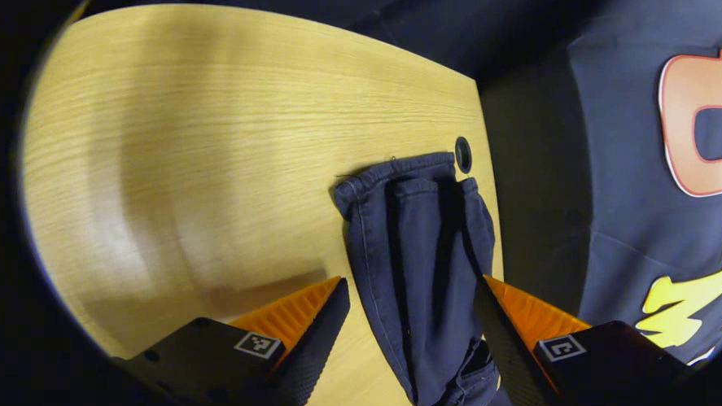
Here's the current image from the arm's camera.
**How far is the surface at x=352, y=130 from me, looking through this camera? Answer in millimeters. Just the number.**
197

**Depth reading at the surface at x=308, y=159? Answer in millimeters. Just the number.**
170

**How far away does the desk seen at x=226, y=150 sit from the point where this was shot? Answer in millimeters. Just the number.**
132

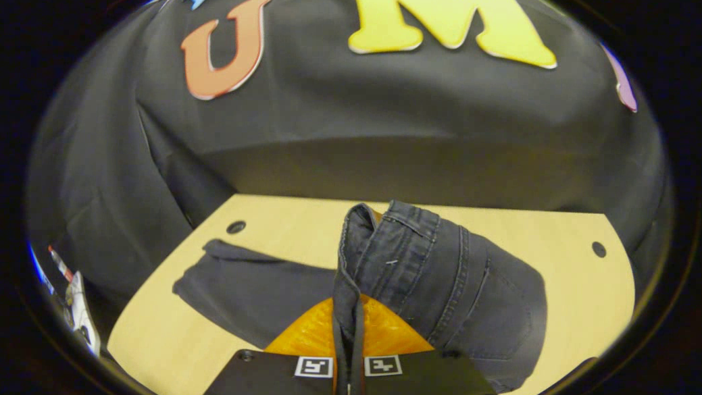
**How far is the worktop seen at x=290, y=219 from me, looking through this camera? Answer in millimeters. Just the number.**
469

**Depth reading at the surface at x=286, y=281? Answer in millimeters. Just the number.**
297

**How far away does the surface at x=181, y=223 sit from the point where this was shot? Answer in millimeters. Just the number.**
617

